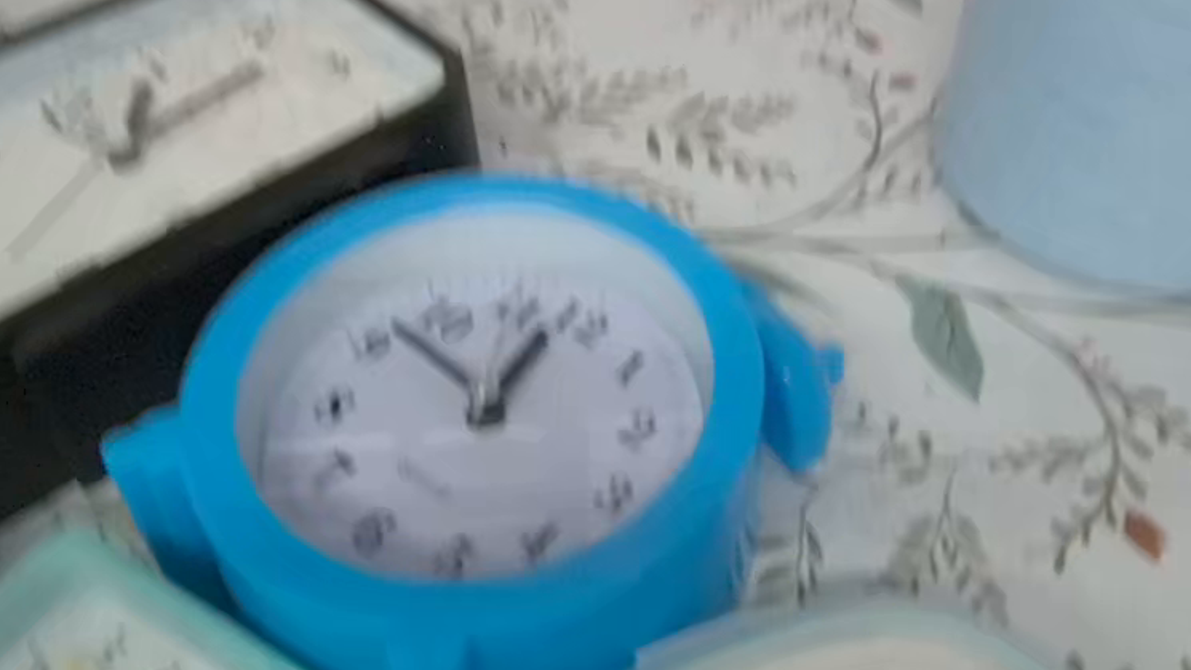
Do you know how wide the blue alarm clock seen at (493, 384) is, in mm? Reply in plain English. Side to side, the width of the blue alarm clock seen at (493, 384) is about 103 millimeters.
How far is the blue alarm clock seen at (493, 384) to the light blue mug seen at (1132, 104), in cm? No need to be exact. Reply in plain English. The distance of the blue alarm clock seen at (493, 384) from the light blue mug seen at (1132, 104) is about 15 centimeters.
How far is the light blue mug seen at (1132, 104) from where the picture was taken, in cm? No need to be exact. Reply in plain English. The light blue mug seen at (1132, 104) appears at a camera distance of 24 centimeters.
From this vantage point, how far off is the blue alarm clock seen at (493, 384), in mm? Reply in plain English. In this image, the depth of the blue alarm clock seen at (493, 384) is roughly 209 millimeters.
